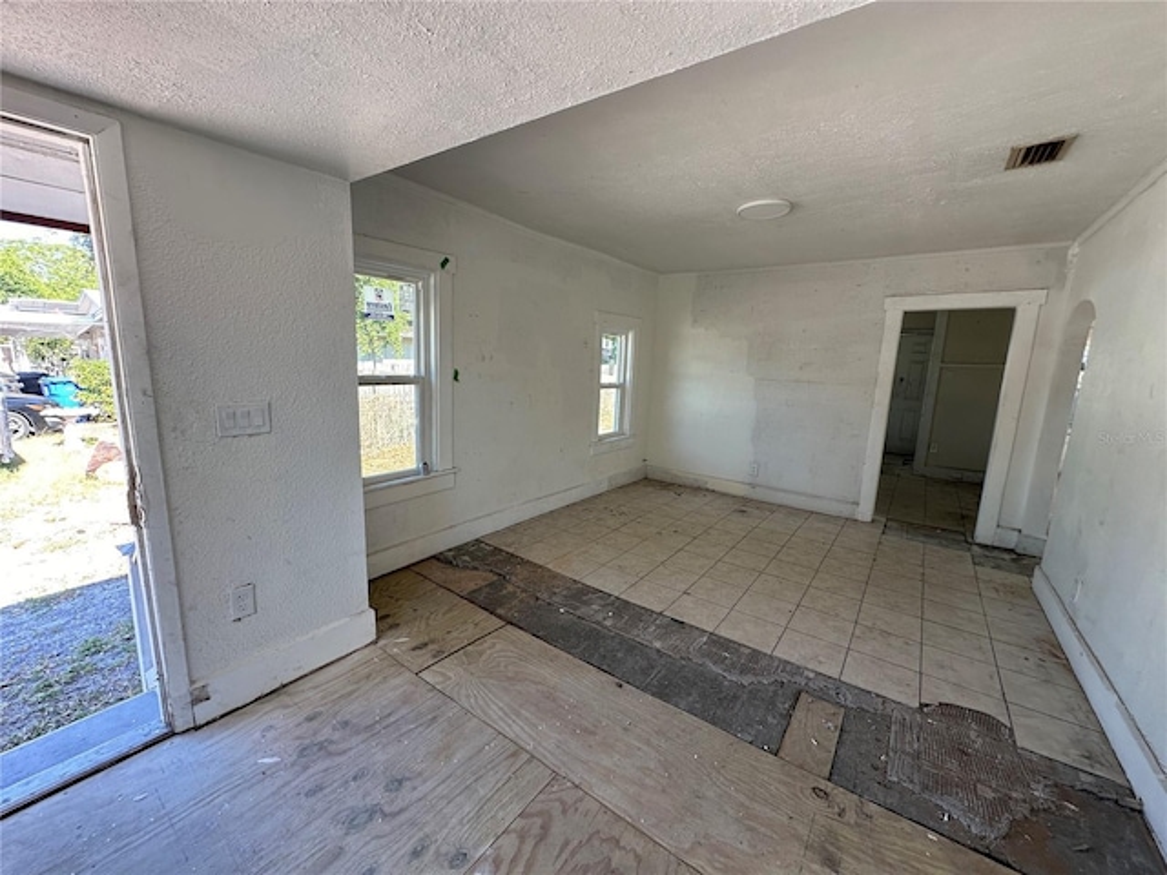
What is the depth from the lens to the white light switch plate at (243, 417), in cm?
178.1
